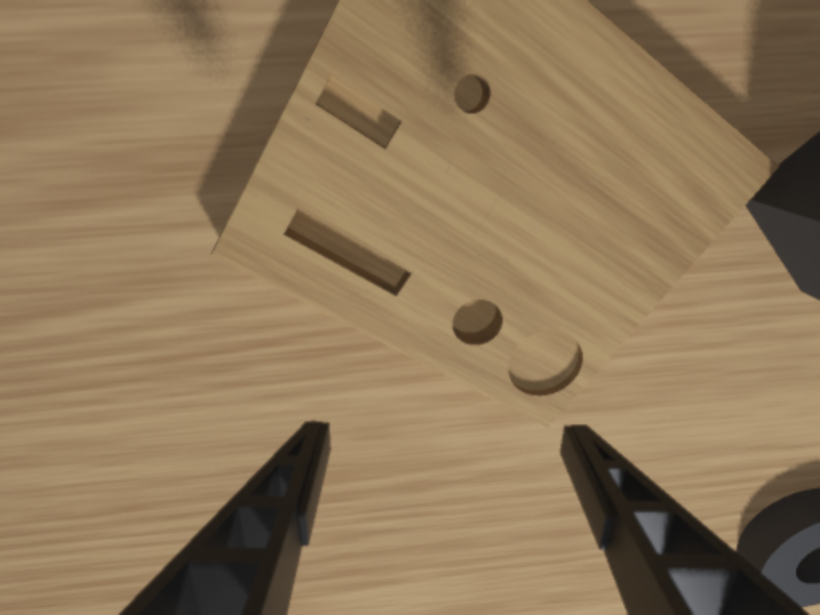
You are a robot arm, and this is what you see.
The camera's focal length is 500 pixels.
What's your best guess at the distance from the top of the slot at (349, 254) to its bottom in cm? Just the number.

1

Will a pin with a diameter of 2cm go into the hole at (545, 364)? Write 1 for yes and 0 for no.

1

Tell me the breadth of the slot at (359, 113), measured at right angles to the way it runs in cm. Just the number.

1

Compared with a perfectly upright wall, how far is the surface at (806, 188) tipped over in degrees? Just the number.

0

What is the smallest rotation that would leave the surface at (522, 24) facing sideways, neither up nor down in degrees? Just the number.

90

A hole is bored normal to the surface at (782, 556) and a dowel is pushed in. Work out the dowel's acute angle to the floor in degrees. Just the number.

89

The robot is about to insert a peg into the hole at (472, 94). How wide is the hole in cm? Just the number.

1

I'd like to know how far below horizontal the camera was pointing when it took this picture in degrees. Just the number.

65

